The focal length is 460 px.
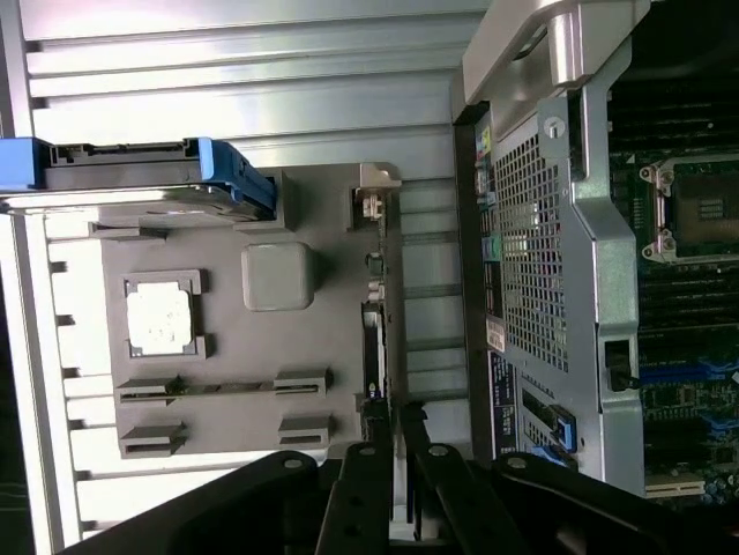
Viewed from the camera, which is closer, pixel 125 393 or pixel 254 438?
pixel 125 393

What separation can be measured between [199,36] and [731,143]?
39.0cm

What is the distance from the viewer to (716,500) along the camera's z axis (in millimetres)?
329

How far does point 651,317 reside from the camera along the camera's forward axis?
1.059 feet

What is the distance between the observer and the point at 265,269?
193mm

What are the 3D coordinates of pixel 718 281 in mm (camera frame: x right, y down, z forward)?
(252, -1, 323)

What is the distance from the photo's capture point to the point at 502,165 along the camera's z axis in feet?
0.880

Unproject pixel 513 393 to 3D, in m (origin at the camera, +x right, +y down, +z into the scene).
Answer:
(0.104, 0.080, 0.327)

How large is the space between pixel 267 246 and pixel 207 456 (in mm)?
226

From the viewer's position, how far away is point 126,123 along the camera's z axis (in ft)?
1.094

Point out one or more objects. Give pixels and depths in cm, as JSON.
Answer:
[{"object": "processor chip", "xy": [159, 316], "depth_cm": 31.5}, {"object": "gpu", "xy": [372, 346], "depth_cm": 26.1}, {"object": "blue caddy", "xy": [139, 175], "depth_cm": 17.9}, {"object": "tray", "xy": [231, 335], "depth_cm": 33.2}]

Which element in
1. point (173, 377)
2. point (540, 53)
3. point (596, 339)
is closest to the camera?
point (596, 339)

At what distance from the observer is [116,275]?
327mm

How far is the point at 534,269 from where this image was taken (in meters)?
0.233

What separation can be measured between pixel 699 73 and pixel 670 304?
0.162m

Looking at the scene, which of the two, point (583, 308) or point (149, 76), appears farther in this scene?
point (149, 76)

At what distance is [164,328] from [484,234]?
23.2 cm

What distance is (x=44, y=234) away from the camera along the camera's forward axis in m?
0.336
